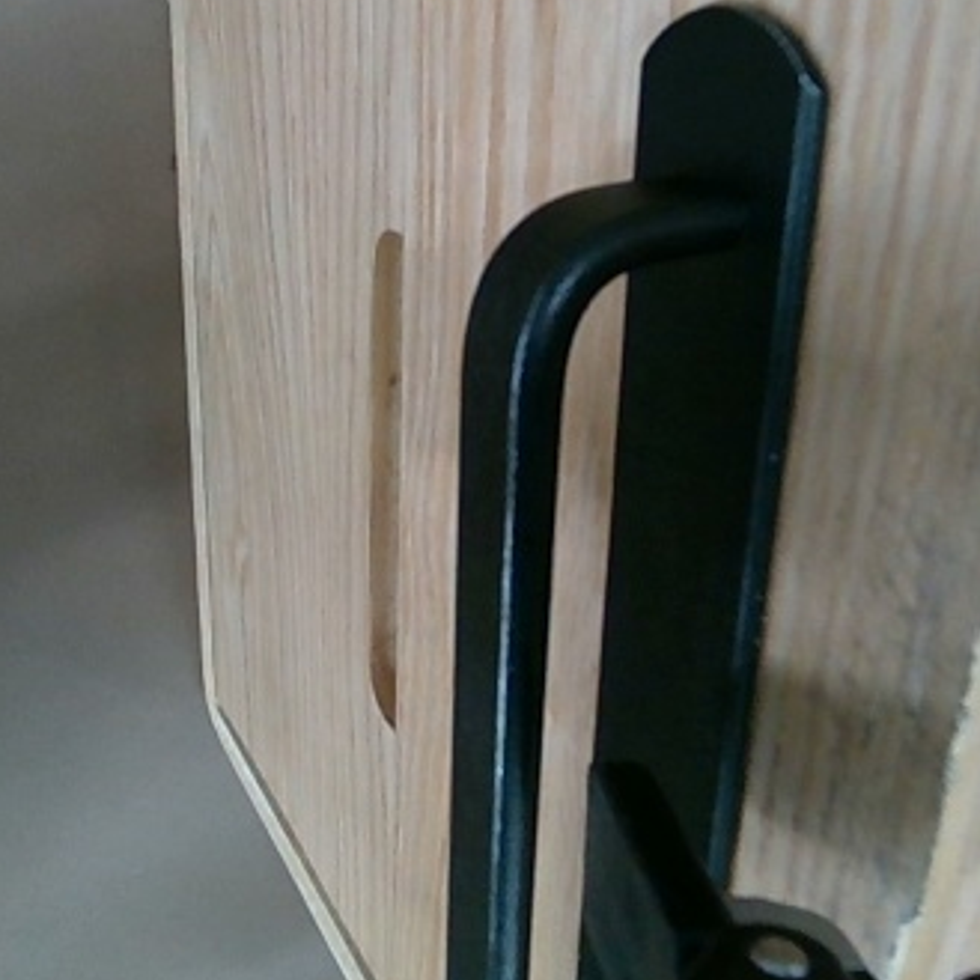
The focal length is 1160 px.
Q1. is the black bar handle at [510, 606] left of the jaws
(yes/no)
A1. No.

